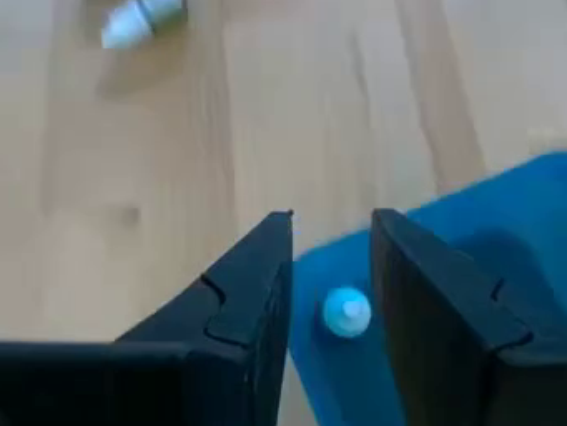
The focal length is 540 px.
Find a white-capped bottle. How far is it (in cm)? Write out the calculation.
Position in the image: (346, 315)
Edge pixels: (346, 287), (346, 336)
Span in the image = 336 - 287 = 49 px
True span: about 2.0 cm
Distance = focal length * true span / span in the image = 540 * 2.0 / 49 = 22.0 cm
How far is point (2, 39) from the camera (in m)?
0.293
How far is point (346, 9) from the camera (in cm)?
29.1
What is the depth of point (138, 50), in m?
0.287
